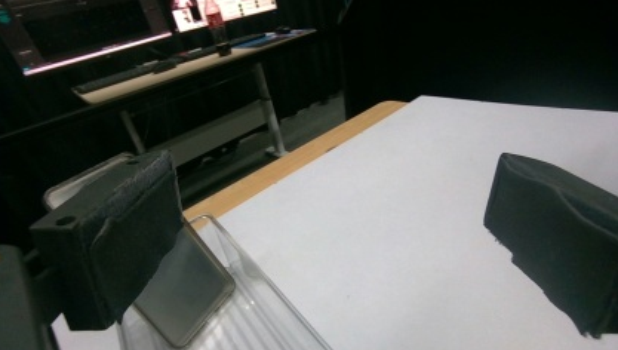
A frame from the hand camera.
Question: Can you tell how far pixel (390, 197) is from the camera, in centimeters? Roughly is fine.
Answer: Roughly 41 centimeters.

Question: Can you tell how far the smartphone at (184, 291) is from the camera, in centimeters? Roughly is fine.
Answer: Roughly 29 centimeters.

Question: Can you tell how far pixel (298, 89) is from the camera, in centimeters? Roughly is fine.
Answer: Roughly 257 centimeters.

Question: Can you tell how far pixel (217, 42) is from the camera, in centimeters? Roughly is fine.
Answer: Roughly 132 centimeters.

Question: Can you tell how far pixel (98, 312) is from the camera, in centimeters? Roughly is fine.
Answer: Roughly 6 centimeters.

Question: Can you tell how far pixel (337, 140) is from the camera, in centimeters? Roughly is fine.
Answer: Roughly 63 centimeters.

